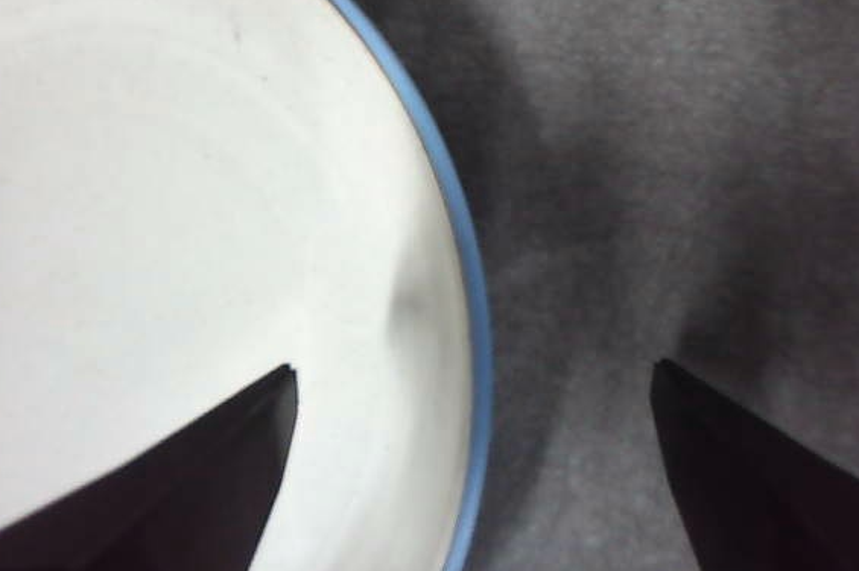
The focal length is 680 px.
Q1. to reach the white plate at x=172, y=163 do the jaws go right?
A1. no

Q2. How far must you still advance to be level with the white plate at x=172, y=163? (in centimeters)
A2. about 5.0 cm

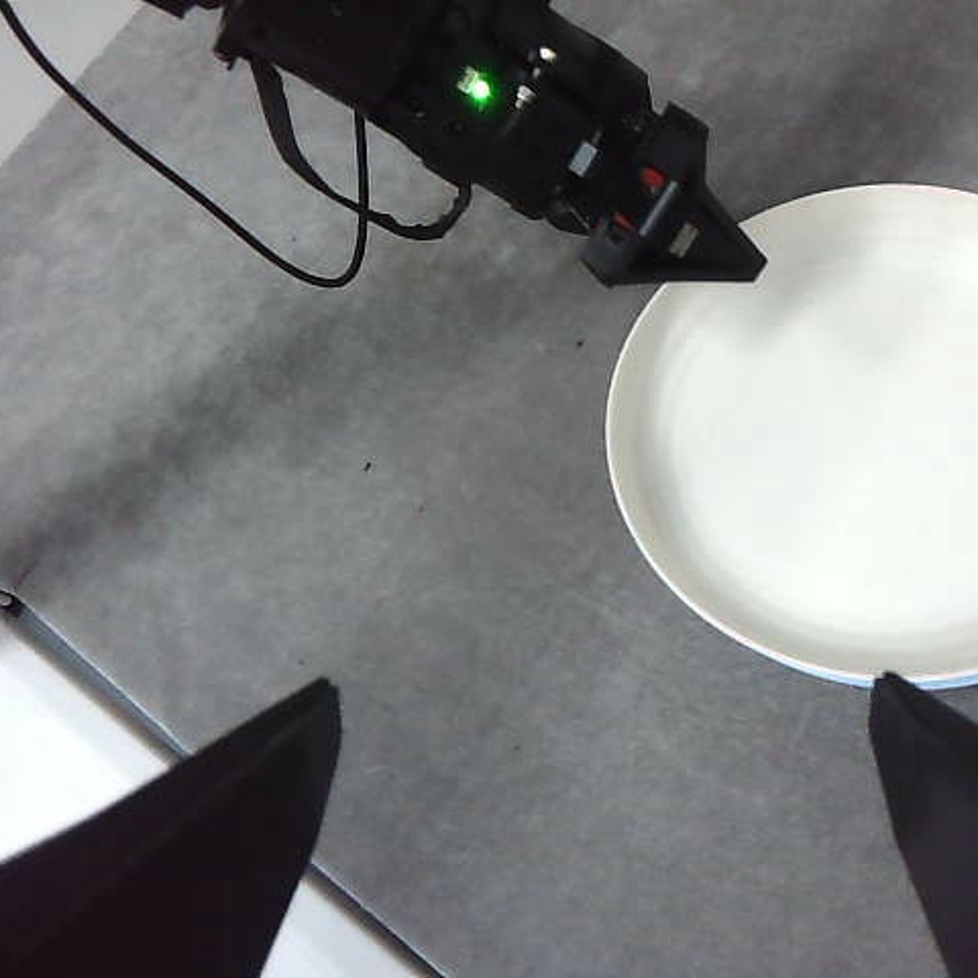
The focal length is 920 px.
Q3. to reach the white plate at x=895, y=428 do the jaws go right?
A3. yes

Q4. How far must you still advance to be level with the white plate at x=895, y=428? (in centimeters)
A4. about 24.5 cm

